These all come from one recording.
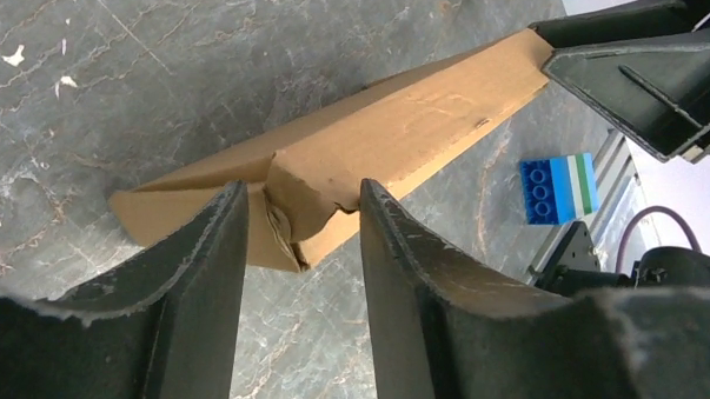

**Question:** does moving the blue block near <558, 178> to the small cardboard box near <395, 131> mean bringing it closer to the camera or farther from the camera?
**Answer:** closer

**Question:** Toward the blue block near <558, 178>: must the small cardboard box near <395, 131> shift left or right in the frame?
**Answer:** right

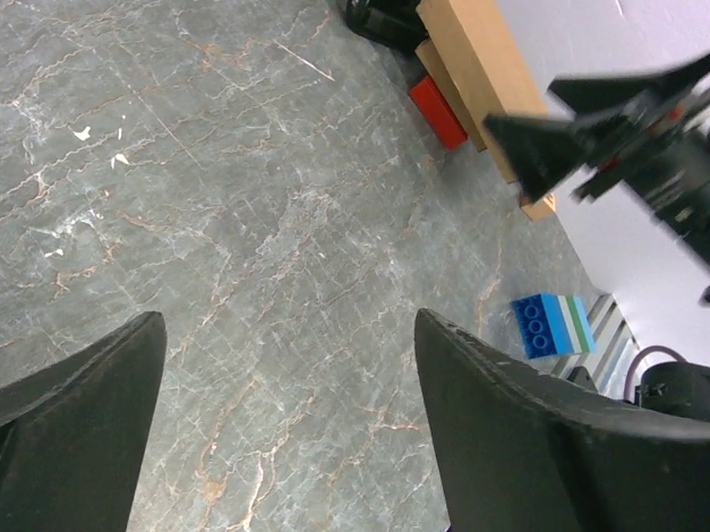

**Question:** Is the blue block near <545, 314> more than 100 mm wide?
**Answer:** No.

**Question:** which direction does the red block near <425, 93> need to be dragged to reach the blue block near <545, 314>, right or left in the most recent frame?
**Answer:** right

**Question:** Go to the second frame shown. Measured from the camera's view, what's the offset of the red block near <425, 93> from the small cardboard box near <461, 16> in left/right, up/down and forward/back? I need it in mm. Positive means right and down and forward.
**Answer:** [-20, +56, +56]

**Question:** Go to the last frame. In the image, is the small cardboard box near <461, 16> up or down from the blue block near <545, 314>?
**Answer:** up

